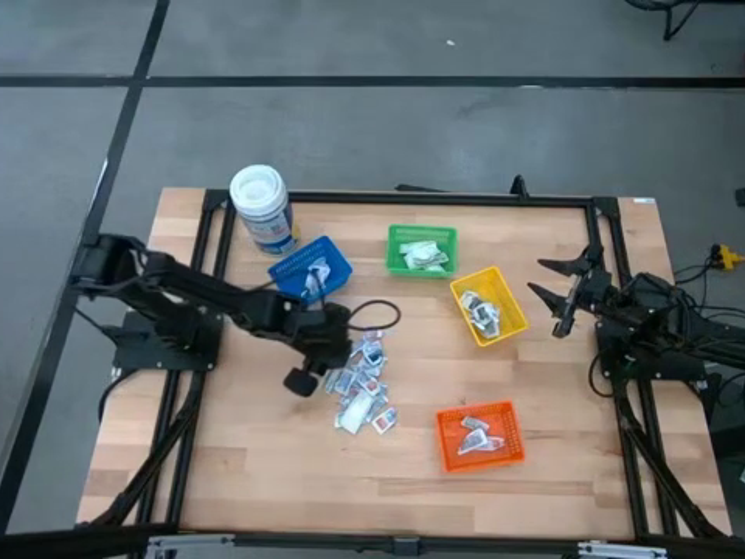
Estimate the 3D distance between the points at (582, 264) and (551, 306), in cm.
9.5
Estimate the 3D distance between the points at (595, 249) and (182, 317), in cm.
76.5
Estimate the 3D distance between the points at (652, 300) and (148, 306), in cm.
81.4
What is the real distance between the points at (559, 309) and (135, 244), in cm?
68.8
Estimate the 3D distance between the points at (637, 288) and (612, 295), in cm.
7.3
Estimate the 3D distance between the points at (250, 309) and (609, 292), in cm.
61.6
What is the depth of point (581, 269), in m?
0.91
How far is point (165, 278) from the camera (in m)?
0.69
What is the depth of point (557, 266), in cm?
92.1
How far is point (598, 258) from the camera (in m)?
0.90
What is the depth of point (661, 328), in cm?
83.1
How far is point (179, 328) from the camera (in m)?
0.90
